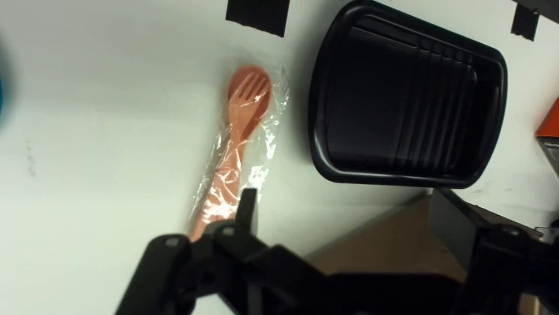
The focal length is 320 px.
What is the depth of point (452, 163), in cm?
37.7
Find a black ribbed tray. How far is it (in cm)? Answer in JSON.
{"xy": [408, 95], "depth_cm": 33.1}
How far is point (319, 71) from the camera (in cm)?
25.7
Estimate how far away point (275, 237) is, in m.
0.302
